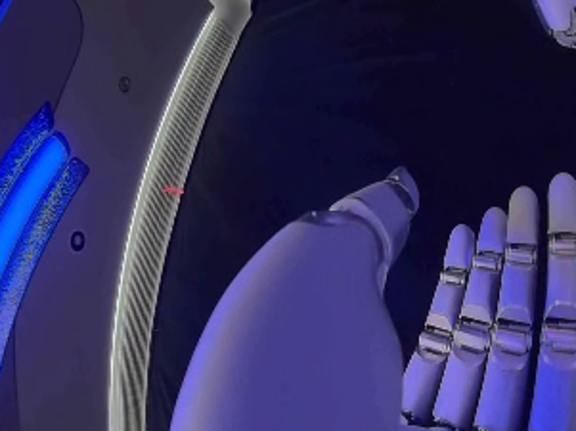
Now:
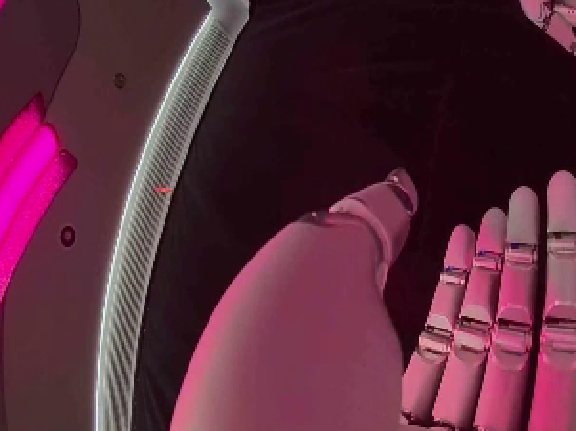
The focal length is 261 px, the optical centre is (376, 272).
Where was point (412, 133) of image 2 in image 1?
[420, 127]
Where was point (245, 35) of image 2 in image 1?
[248, 32]
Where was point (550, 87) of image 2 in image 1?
[556, 78]
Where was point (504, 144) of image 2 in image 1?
[511, 137]
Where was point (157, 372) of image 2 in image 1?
[170, 372]
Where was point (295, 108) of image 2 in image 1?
[301, 105]
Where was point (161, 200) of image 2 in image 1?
[170, 200]
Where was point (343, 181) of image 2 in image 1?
[348, 178]
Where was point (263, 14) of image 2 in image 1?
[265, 11]
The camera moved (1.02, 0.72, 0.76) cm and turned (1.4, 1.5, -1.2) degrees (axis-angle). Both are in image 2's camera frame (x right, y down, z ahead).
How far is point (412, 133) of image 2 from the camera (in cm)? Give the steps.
In image 1: (420, 127)
Lens distortion: too large to triangulate
Depth ≈ 70.2 cm
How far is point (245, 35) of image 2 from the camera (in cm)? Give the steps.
In image 1: (248, 32)
Lens distortion: too large to triangulate
Depth ≈ 124.6 cm
